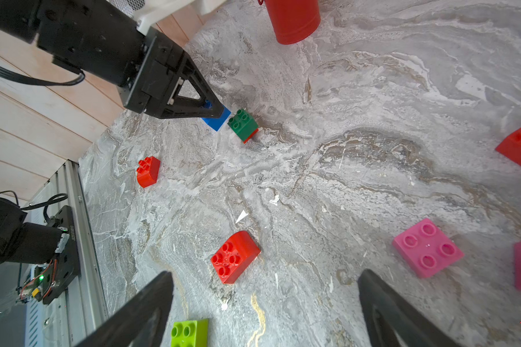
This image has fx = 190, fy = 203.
Operator: Tap the pink brick located at (427,247) on its side nearest the loose red brick located at (235,257). Does it scoot right or left as the camera sees it?
Robot: right
Operator: From the camera's view, which of right or left makes the statement 'the lime green brick located at (189,332) lies to the ___ of the pink brick located at (427,247)' untrue?
Robot: right
